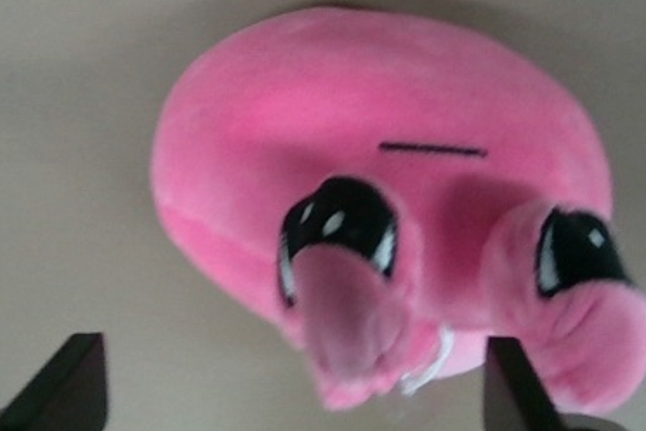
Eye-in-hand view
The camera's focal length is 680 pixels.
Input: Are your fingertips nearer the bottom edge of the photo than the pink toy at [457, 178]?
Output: yes
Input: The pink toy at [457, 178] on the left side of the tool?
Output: no
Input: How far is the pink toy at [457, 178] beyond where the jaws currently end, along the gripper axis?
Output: approx. 0.057 meters
